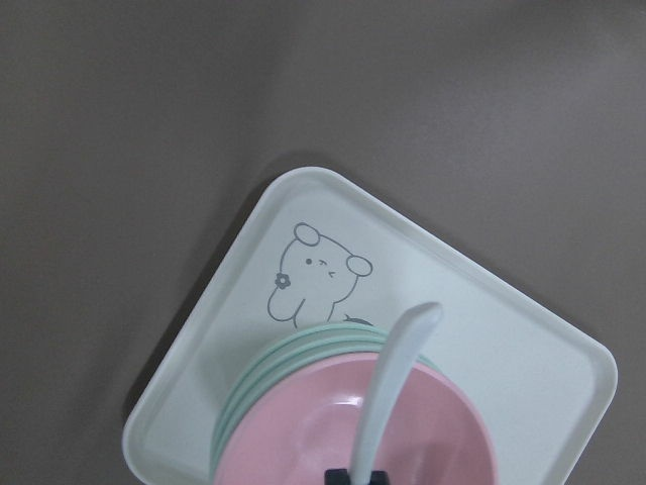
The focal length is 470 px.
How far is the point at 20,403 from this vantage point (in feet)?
0.90

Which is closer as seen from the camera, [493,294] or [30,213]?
[30,213]

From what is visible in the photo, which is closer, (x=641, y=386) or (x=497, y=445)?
(x=497, y=445)

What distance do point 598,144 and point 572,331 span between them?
0.14 metres

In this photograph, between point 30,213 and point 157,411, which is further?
point 157,411

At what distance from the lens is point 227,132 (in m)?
0.28

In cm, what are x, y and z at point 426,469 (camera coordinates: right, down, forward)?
(5.7, 12.4, 26.0)

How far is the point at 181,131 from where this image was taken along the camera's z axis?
0.28m

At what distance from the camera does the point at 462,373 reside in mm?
334

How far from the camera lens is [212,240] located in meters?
0.29

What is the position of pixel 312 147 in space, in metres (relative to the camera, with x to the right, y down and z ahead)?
(-0.007, -0.062, 0.296)

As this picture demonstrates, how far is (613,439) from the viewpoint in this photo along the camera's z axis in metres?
0.38

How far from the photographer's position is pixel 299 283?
0.985 ft

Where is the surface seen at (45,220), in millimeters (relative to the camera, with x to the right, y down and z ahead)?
(-158, -14, 268)

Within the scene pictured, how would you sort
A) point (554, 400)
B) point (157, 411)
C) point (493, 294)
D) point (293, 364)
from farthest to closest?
point (554, 400) → point (493, 294) → point (157, 411) → point (293, 364)

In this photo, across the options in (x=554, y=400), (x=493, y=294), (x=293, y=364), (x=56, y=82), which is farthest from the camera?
(x=554, y=400)

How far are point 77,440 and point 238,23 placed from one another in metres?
0.27

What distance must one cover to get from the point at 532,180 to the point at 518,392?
15.6 cm

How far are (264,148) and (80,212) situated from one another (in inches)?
4.48

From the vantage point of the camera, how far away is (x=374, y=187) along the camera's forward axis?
30.8 cm

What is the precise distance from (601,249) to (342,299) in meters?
0.20

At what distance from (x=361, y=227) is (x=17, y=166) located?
20.4 cm

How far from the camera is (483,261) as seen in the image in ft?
1.09
